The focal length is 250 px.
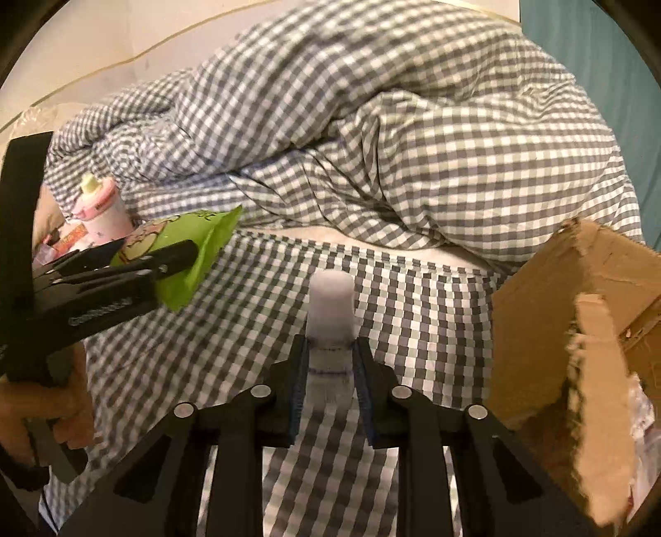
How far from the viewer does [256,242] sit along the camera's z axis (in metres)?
0.330

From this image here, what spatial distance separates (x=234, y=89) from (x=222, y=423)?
0.303 metres

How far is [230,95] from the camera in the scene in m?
0.218

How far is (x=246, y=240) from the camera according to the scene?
33.3 cm

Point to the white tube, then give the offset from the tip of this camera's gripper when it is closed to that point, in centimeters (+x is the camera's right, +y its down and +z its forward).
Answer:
(333, 314), offset (0.0, -1.7, 0.0)

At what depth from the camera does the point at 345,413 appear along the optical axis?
18.5 cm

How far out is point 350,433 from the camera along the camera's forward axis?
0.173 m

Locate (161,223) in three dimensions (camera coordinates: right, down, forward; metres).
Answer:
(-0.132, -0.042, 0.165)

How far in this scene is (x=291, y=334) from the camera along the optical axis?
0.785 ft

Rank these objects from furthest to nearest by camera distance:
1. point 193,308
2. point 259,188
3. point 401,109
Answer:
point 259,188 → point 193,308 → point 401,109

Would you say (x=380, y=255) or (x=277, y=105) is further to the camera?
(x=380, y=255)

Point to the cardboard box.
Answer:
[578,322]

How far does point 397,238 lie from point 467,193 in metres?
0.108

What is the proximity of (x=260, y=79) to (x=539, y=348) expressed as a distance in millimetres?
330

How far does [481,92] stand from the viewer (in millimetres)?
194

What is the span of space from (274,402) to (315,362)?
0.048m

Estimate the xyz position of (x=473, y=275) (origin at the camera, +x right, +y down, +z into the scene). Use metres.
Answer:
(0.166, -0.002, 0.264)

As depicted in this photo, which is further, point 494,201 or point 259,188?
point 259,188

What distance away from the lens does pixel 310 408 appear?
0.190m
